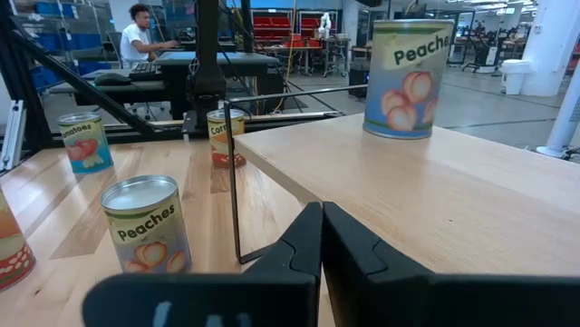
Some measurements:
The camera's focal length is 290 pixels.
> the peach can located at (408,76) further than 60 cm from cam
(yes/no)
No.
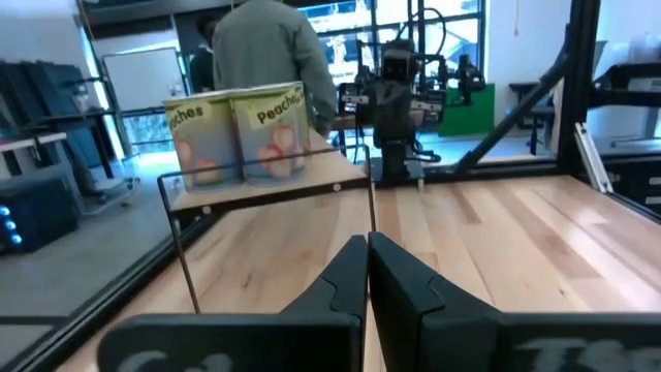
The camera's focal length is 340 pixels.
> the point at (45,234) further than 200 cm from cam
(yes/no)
Yes.
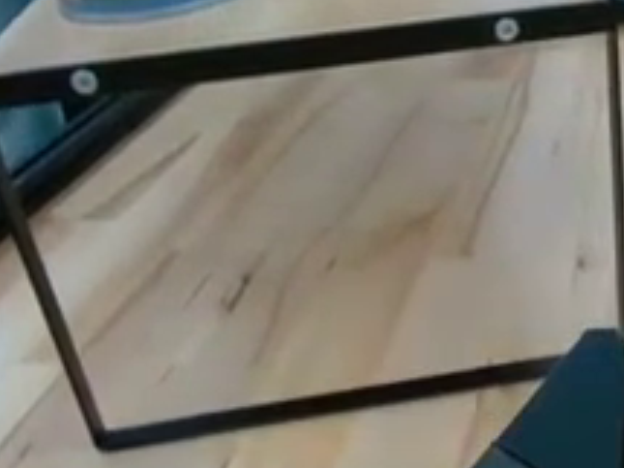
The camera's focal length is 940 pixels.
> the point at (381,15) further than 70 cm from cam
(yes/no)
No.
